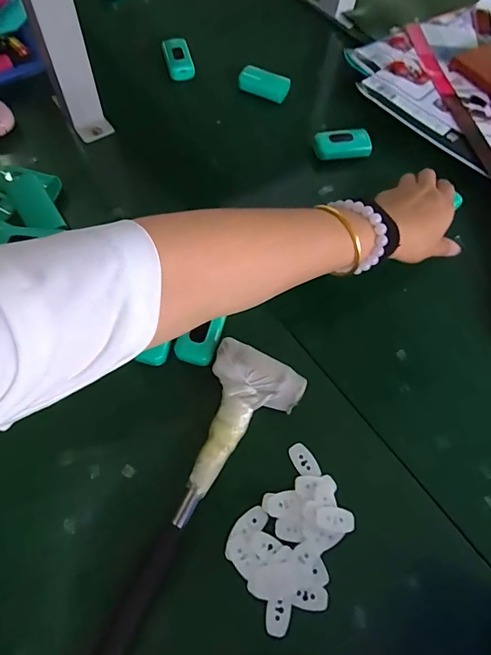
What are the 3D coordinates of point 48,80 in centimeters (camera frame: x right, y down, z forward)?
(-25.6, -32.0, 50.2)

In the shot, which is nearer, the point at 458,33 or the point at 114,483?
the point at 114,483

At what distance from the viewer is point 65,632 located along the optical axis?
37.3 centimetres

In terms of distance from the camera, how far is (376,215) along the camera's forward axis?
325mm

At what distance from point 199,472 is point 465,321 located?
12.18 inches

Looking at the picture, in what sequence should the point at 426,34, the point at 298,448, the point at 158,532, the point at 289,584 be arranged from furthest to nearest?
the point at 426,34 > the point at 158,532 > the point at 298,448 > the point at 289,584

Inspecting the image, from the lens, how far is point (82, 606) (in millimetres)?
386

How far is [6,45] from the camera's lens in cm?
51.9

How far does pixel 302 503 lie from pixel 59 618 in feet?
0.802

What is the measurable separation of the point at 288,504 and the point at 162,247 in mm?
224

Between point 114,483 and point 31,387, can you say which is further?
point 114,483

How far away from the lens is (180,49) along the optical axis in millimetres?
546

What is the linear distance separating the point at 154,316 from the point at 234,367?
0.422 ft

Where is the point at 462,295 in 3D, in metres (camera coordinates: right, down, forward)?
(0.225, -0.035, 0.439)

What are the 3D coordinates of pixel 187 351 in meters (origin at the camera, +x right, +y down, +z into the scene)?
(-0.053, 0.021, 0.367)

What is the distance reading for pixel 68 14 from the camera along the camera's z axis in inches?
15.78

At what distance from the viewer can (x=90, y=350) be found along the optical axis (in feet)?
0.696

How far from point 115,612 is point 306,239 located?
1.214 ft

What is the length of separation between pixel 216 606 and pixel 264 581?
11.1cm

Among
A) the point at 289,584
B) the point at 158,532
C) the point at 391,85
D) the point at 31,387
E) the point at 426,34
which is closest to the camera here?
the point at 31,387

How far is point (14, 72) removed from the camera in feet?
1.615

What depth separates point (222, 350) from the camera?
1.163 feet
